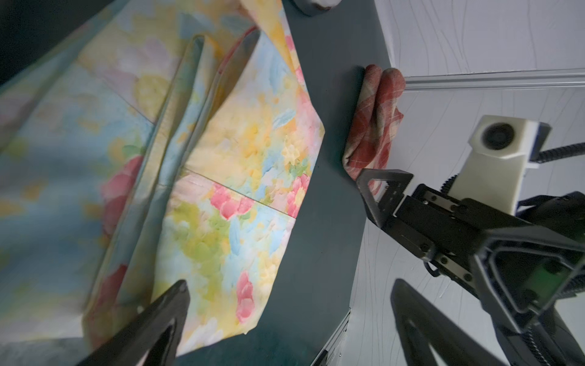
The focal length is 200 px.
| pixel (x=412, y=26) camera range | 44.4 cm |
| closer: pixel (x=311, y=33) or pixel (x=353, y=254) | pixel (x=311, y=33) |
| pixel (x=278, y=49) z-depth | 15.6 cm |
